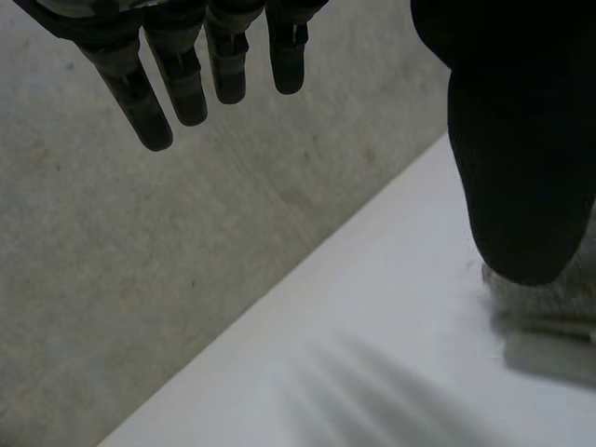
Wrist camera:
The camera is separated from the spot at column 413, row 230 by 48.0 centimetres.
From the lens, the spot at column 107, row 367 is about 58.9 centimetres away.
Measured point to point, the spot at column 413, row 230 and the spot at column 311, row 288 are 17.1 centimetres apart.
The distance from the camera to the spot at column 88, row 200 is 57.7 centimetres.
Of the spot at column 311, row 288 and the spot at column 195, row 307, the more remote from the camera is the spot at column 195, row 307.
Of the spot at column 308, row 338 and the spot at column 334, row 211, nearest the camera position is the spot at column 308, row 338.
